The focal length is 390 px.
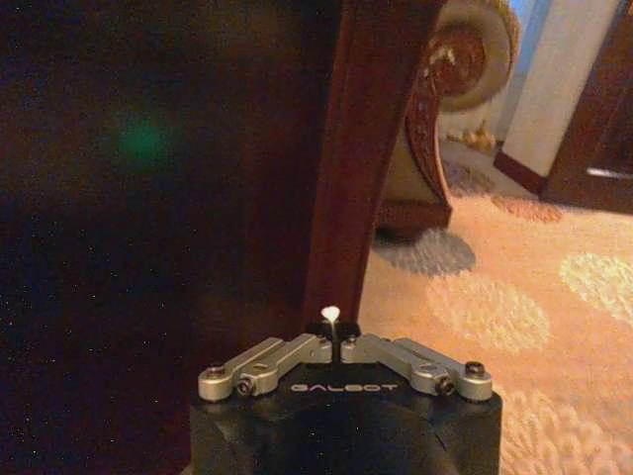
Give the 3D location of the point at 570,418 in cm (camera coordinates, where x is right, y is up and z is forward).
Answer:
(51.7, -35.9, 76.9)

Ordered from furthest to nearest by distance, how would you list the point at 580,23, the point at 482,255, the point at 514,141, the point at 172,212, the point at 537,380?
the point at 514,141
the point at 580,23
the point at 482,255
the point at 537,380
the point at 172,212

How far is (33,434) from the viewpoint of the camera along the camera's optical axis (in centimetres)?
49.3

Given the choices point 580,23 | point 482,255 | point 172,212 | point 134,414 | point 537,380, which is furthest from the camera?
point 580,23

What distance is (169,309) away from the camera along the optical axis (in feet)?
1.423

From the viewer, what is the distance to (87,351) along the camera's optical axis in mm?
447

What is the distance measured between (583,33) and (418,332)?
1561mm

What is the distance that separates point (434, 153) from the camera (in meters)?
1.121

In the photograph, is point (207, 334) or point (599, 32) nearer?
point (207, 334)

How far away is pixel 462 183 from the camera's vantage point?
188.8cm

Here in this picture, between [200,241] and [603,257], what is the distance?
151.7 centimetres

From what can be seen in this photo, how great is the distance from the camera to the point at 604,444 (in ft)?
2.378

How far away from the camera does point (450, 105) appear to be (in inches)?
41.97

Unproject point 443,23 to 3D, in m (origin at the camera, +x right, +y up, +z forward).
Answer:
(0.326, 0.539, 0.955)

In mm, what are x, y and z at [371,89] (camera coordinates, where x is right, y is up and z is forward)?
(47, 121, 310)

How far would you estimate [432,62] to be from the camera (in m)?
0.999

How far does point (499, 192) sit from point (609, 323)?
3.027 ft

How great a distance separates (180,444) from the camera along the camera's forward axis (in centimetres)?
52.0

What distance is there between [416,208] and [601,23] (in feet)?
3.852

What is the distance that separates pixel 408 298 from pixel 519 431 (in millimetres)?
409

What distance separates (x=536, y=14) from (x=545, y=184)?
3.995ft

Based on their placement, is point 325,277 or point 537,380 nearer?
point 325,277

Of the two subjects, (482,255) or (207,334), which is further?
(482,255)
